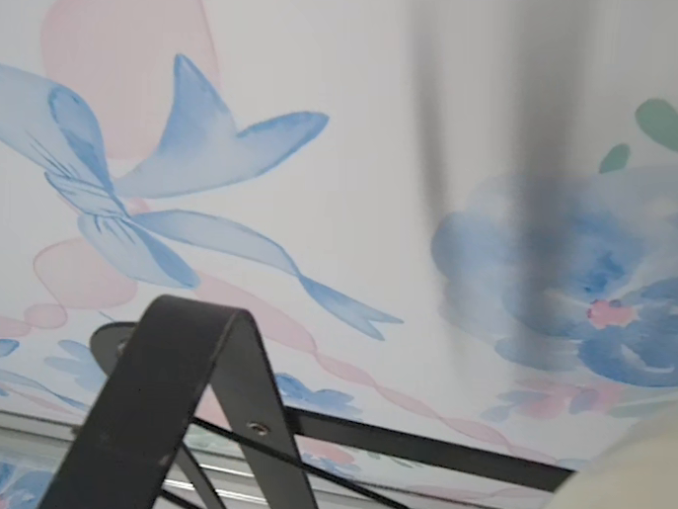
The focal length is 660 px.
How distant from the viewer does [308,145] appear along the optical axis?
23.8cm

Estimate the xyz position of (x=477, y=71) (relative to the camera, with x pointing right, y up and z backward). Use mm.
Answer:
(39, 46, -187)

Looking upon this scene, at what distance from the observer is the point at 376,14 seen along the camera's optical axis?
184mm

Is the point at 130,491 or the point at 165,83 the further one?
the point at 165,83

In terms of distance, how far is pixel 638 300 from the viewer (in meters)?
0.247

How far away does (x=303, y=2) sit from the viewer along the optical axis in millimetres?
190

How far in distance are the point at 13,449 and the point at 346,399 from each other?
435 millimetres

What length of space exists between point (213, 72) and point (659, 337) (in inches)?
7.70

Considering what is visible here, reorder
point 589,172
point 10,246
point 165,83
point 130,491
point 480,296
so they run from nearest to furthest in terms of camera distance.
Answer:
1. point 130,491
2. point 589,172
3. point 165,83
4. point 480,296
5. point 10,246

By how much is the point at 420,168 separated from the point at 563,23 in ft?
0.239

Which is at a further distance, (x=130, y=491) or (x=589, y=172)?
(x=589, y=172)

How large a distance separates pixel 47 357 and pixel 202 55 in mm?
379

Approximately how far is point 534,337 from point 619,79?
0.485 feet

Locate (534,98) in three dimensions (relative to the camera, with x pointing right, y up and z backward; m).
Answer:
(0.056, 0.041, -0.187)

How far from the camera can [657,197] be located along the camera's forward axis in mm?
200

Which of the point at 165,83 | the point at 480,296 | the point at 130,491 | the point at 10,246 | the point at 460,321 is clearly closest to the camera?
the point at 130,491

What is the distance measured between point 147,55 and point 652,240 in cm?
17.3

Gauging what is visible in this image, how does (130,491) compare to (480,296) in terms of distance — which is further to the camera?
(480,296)

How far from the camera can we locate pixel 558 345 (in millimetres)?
296

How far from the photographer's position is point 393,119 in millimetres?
213

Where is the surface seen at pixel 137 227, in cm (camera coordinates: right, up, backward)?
(-8.8, 0.9, -32.6)

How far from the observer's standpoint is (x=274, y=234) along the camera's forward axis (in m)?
0.293

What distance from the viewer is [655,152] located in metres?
0.186
